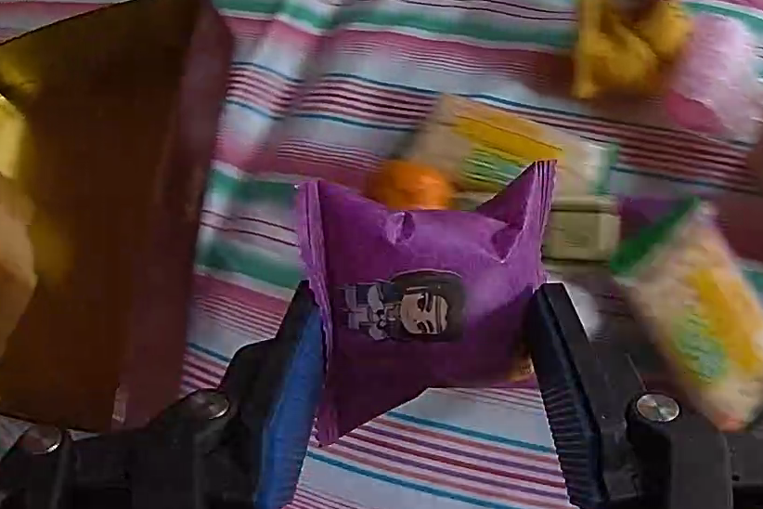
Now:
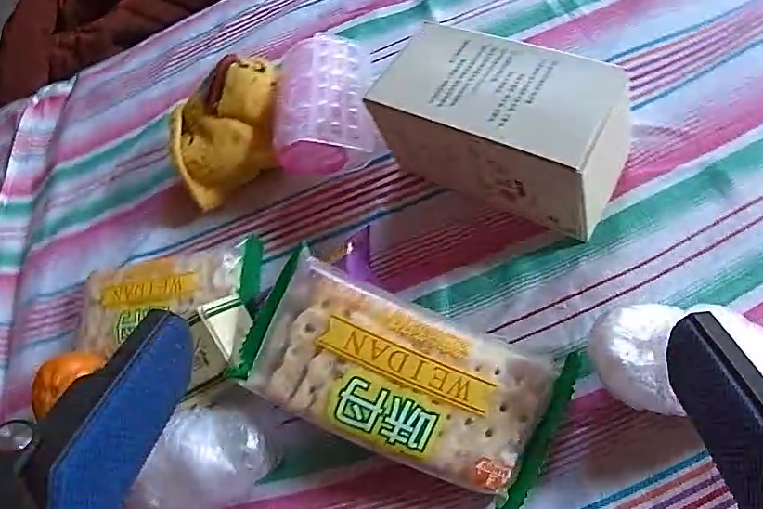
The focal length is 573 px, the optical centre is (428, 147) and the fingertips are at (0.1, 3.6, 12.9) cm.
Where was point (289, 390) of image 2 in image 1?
[651, 301]
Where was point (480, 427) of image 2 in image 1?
[742, 386]
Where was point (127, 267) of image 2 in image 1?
[480, 104]
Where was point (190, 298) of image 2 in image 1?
[553, 171]
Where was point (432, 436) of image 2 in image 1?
[715, 377]
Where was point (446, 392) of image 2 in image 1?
[738, 352]
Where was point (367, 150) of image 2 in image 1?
[733, 134]
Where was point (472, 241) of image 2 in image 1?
out of view
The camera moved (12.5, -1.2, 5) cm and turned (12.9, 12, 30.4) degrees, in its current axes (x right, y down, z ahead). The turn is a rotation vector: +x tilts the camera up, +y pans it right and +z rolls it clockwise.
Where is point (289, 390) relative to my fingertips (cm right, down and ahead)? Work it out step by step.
Same point in image 1: (651, 301)
Lens distortion: too large to triangulate
Depth by eye ≈ 17.1 cm
Right of the camera ≈ -4.6 cm
Down from the camera ≈ 7.9 cm
Offset = (right, down, depth) − fingertips = (-4.6, 7.9, 17.1) − (0.1, 3.6, 12.9) = (-4.7, 4.3, 4.2) cm
Between the fingers? no
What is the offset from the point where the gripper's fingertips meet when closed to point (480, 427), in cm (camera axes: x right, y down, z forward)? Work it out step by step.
Same point in image 1: (742, 386)
Lens distortion: too large to triangulate
Depth by eye ≈ 16.7 cm
Right of the camera ≈ 1.6 cm
Down from the camera ≈ 8.9 cm
Offset = (right, down, depth) − fingertips = (1.6, 8.9, 16.7) − (0.1, 3.6, 12.9) = (1.5, 5.3, 3.8) cm
Between the fingers? no
